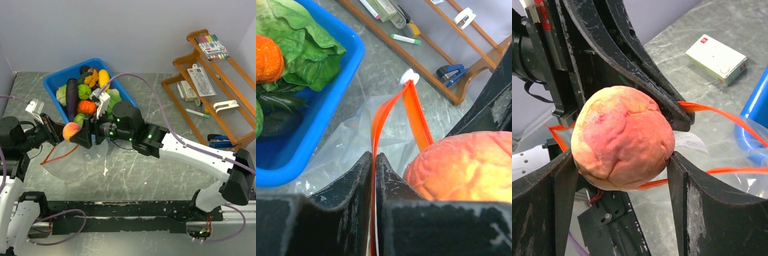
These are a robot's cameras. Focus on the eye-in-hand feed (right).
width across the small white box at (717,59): 6.2 cm
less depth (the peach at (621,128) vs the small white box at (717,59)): The peach
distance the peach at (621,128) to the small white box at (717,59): 39.3 cm
